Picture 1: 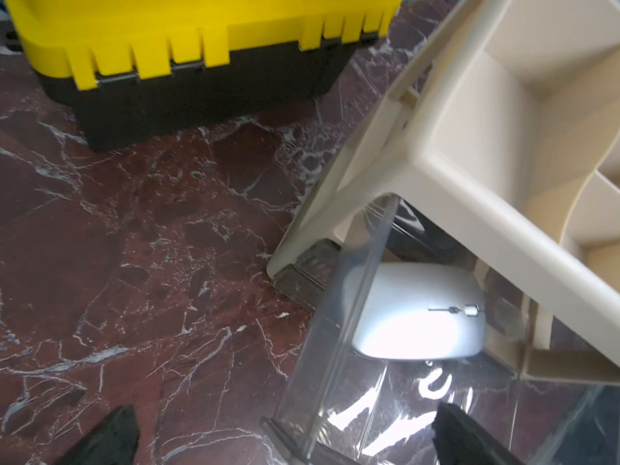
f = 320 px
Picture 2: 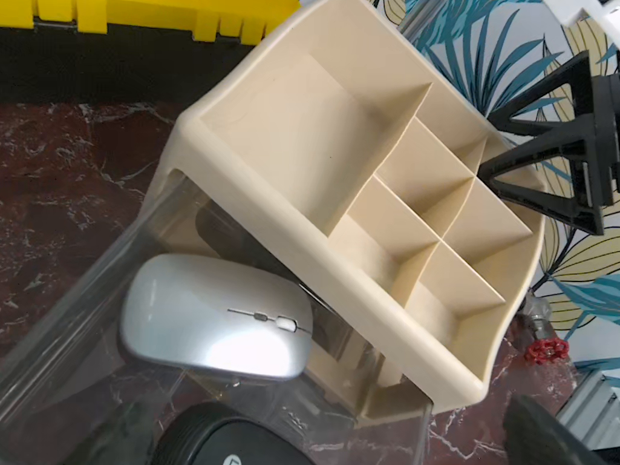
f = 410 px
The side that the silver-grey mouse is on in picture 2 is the left.
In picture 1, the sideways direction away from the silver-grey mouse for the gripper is left.
